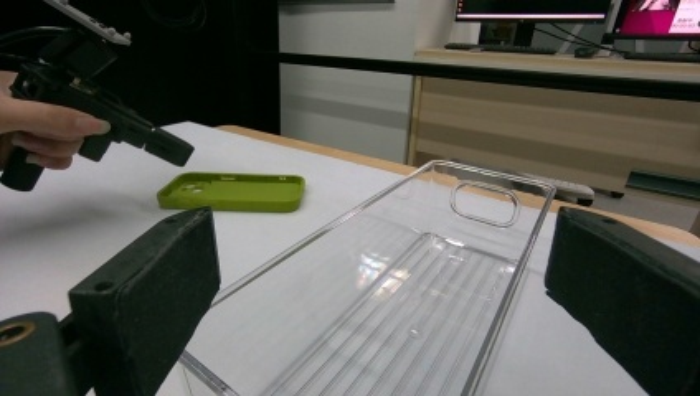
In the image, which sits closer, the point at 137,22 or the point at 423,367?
the point at 423,367

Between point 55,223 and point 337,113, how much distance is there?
4.782 ft

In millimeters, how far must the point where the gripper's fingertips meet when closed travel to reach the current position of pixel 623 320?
64

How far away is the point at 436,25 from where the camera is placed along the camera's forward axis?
1.52 m

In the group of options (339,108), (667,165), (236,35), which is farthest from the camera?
(339,108)

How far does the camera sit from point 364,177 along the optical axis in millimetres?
468

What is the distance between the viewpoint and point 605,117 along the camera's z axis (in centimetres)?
116.7

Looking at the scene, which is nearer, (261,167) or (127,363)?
(127,363)

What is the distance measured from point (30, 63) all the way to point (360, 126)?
1431mm

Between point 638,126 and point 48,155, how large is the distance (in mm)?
1443

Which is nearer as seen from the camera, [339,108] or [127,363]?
[127,363]

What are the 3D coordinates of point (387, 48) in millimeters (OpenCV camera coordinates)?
(154, -604, 1453)

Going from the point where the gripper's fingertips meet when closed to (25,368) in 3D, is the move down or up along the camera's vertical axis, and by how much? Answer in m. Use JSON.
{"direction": "down", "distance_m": 0.017}

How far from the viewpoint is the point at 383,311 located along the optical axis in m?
0.24

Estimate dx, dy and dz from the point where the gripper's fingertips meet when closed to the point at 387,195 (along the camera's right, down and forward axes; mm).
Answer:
(18, -8, 141)

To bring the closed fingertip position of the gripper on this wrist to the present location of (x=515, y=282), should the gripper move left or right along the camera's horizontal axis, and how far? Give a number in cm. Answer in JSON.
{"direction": "right", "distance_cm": 6.4}

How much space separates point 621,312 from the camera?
0.07m

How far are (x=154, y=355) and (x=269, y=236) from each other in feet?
0.86

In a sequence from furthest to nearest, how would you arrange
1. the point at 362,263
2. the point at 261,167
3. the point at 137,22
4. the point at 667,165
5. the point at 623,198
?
the point at 623,198 > the point at 137,22 > the point at 667,165 > the point at 261,167 > the point at 362,263

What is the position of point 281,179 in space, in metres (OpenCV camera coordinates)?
(-0.081, -0.022, 0.432)

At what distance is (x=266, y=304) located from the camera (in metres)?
0.17

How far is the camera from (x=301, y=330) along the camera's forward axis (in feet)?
0.67

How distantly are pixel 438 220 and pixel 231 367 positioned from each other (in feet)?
0.71

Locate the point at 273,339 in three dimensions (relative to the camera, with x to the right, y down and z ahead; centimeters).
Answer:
(-4.0, 7.4, 18.6)

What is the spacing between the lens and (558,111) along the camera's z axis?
1236mm

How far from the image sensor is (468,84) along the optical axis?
137.2cm

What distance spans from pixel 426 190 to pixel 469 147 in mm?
1232
